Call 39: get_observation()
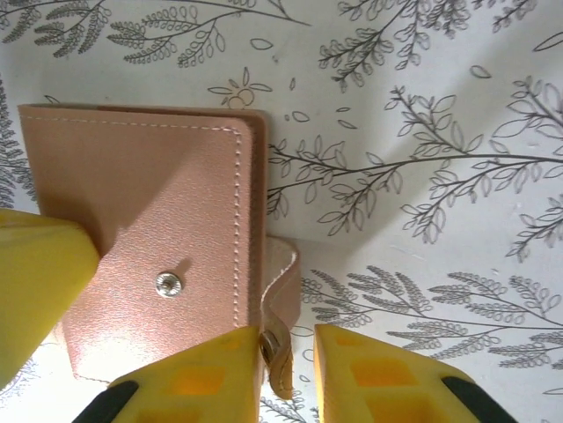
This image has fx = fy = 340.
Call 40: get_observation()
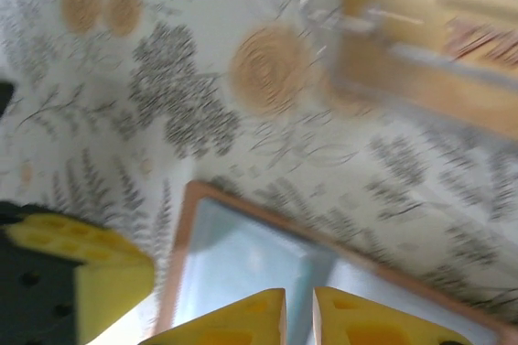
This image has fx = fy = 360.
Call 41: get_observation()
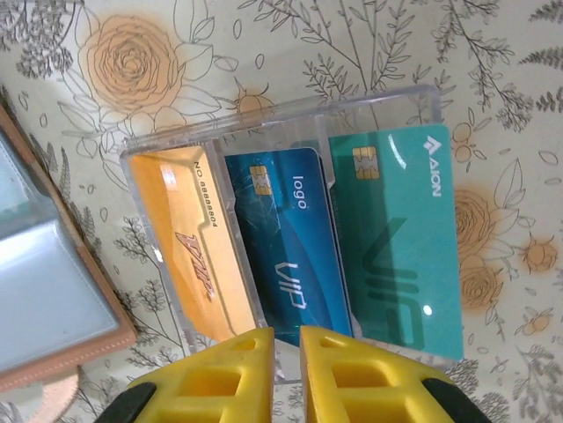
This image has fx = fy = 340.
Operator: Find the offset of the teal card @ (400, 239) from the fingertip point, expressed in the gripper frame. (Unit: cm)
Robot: Right: 4 cm, up: 1 cm, forward: 3 cm.
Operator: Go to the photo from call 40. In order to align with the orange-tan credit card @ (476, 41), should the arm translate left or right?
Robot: Right.
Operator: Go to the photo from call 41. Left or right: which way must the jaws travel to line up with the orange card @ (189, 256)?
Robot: Left.
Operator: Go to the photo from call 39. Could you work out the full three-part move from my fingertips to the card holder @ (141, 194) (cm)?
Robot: Left: 4 cm, up: 3 cm, forward: 2 cm.
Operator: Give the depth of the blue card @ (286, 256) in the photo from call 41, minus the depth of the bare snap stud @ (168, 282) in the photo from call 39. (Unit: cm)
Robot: 2 cm.
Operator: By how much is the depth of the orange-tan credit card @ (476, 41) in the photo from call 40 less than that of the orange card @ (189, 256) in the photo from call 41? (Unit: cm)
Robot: 5 cm.
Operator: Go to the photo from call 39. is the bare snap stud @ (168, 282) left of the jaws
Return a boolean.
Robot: True
